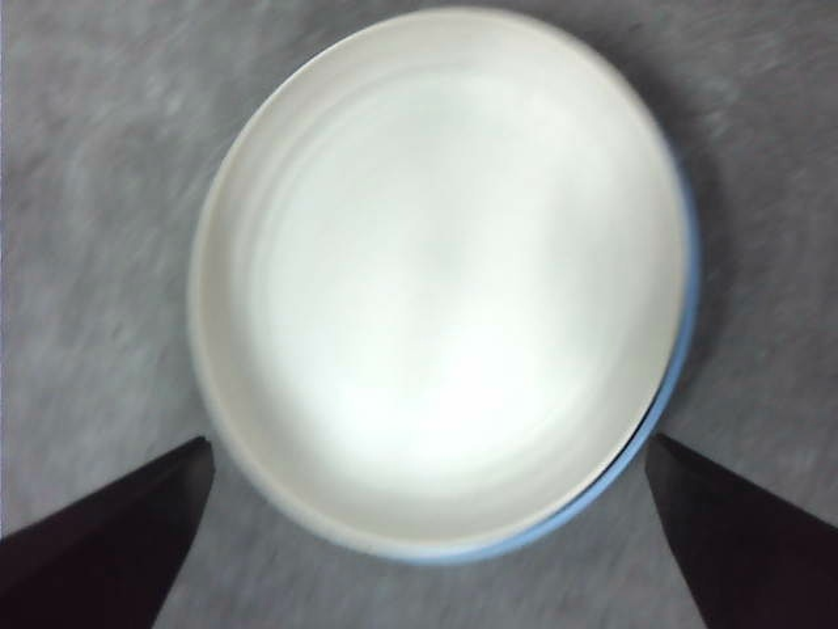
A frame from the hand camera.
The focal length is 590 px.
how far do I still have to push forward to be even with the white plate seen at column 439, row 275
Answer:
5.5 inches more.
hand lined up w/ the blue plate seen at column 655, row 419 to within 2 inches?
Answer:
no
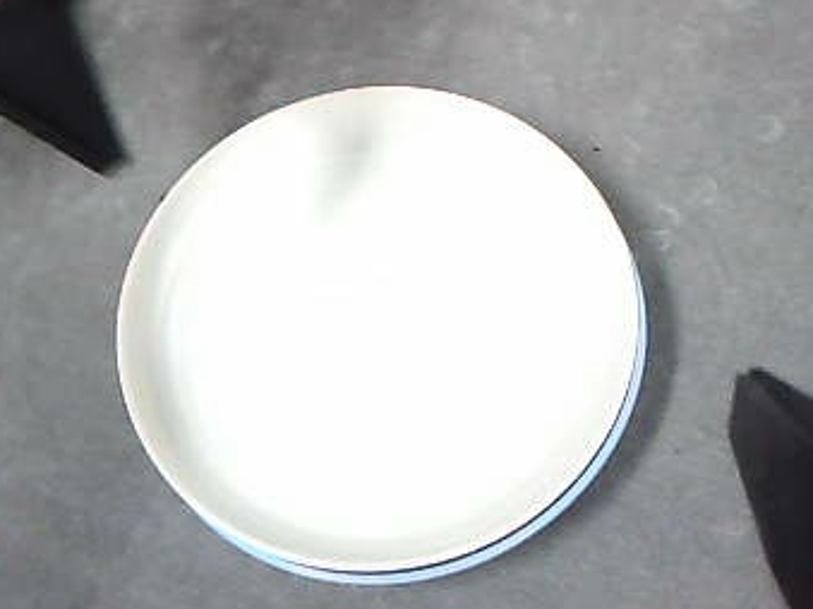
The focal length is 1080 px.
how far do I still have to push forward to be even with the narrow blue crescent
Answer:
8.8 inches more.
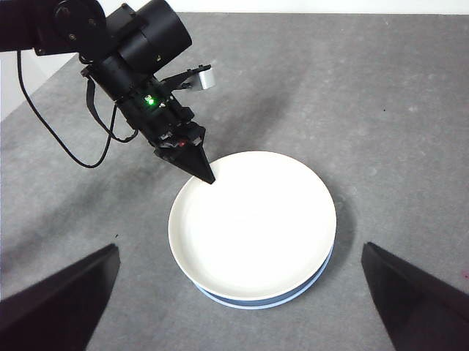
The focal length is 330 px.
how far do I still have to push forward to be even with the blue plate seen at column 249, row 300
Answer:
7.1 inches more.
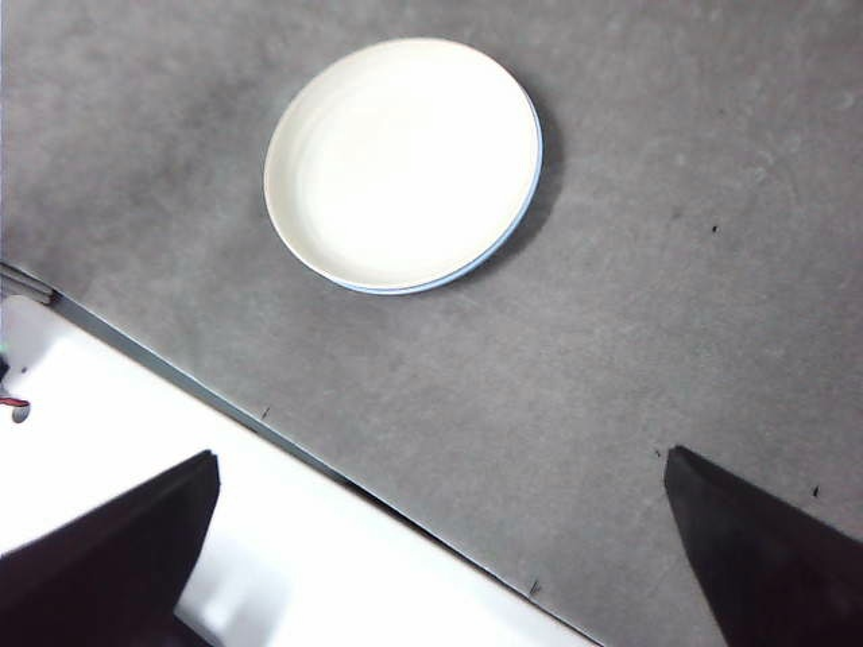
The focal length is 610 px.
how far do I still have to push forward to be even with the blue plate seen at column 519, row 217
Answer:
11.6 inches more.
